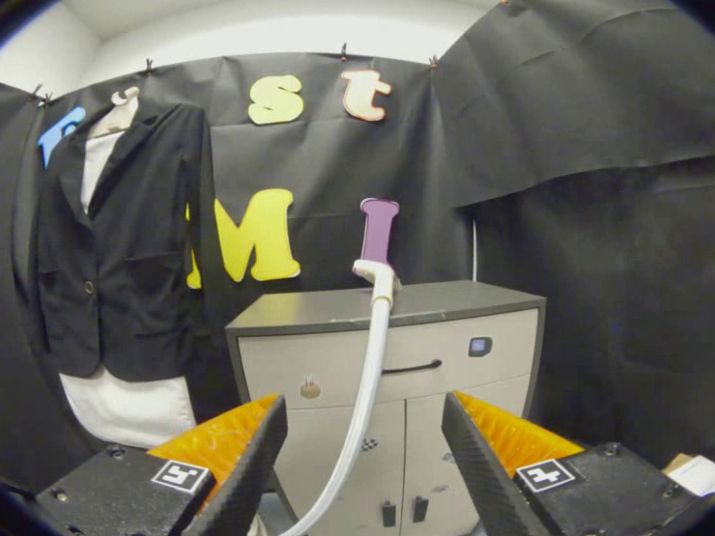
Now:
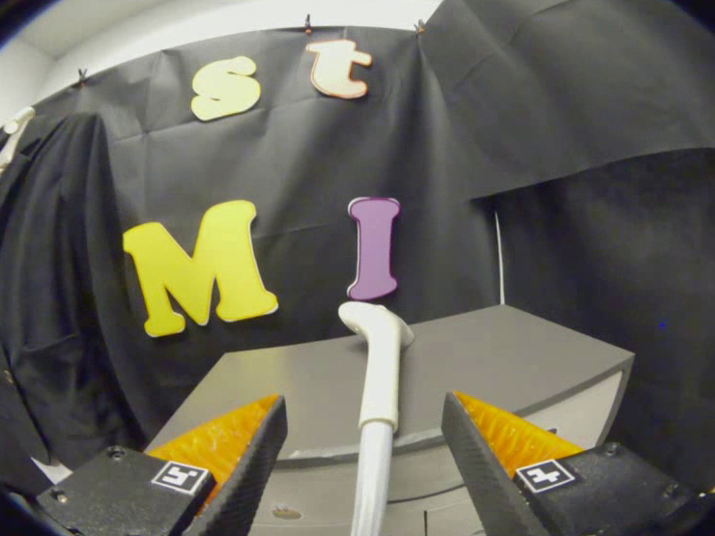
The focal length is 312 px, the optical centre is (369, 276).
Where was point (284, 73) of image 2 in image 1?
[322, 94]
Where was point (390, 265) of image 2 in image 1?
[388, 251]
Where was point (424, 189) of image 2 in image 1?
[420, 197]
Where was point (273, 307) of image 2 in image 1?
[296, 272]
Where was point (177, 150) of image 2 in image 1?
[234, 144]
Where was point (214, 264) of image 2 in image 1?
[255, 234]
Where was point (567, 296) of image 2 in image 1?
[519, 280]
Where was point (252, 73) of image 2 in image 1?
[297, 91]
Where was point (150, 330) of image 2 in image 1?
[191, 282]
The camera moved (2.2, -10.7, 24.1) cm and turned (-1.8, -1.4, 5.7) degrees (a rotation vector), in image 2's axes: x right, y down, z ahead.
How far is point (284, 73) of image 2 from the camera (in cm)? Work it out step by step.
Same point in image 1: (322, 94)
Lens distortion: too large to triangulate
Depth by eye ≈ 67.2 cm
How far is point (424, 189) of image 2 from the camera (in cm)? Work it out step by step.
Same point in image 1: (420, 197)
Lens distortion: too large to triangulate
Depth by eye ≈ 77.2 cm
